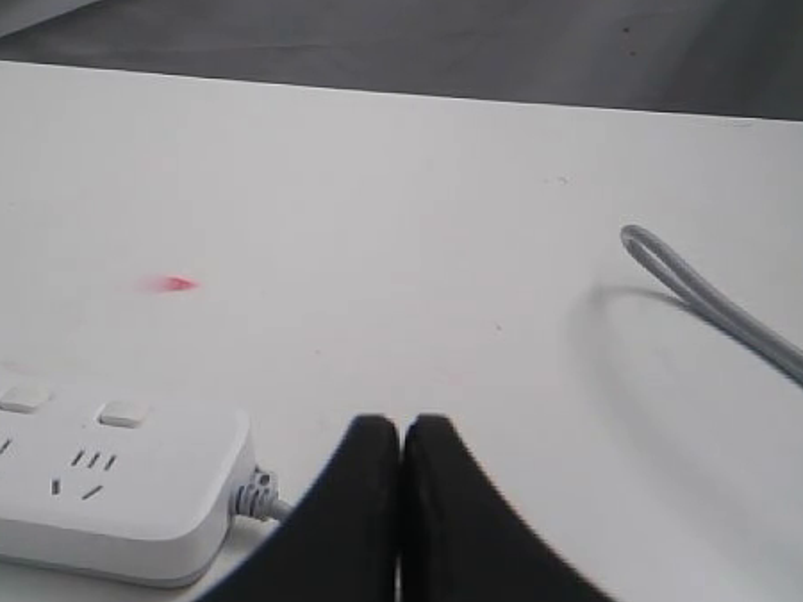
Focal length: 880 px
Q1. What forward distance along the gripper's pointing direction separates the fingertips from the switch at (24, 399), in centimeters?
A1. The switch at (24, 399): 21.3 centimeters.

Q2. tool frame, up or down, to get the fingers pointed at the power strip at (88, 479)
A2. Move down.

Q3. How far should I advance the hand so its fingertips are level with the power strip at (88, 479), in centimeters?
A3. 17.1 centimeters ahead.

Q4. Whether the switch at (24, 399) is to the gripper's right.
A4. no

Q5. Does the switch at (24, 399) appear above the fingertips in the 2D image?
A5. Yes.

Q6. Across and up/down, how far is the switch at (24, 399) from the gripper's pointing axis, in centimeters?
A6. It's 14.4 centimeters left and 9.5 centimeters down in the gripper's frame.

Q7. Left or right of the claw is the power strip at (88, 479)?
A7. The answer is left.

